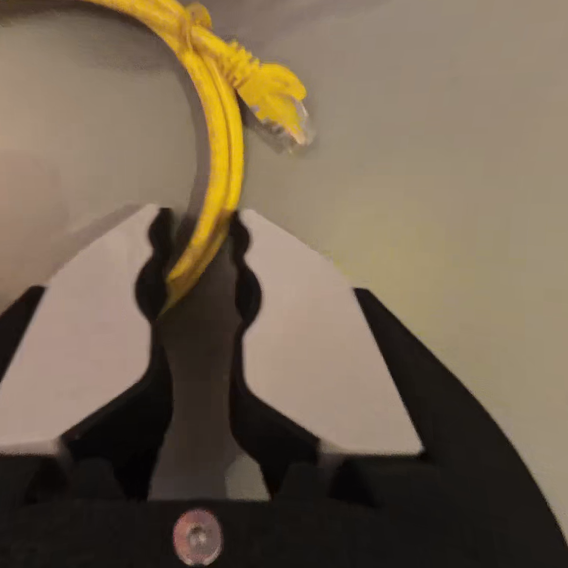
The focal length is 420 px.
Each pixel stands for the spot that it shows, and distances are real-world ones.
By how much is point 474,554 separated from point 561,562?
0.010m

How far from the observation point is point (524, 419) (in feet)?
0.580

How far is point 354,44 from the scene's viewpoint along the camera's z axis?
0.486 ft

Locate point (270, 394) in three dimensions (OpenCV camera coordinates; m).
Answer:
(-0.003, 0.018, 0.073)

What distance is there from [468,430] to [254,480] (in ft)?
0.340

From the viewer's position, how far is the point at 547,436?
0.589 ft

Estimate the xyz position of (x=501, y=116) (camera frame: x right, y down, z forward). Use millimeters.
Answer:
(74, -61, 163)

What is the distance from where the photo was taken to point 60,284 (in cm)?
8.5

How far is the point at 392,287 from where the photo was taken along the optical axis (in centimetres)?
16.1

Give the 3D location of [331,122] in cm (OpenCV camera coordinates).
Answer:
(1.5, -5.8, 15.0)

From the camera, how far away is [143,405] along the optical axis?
6.8 centimetres

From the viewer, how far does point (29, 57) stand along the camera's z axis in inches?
4.86

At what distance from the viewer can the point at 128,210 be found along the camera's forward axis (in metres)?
0.137

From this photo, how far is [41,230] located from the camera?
131 millimetres
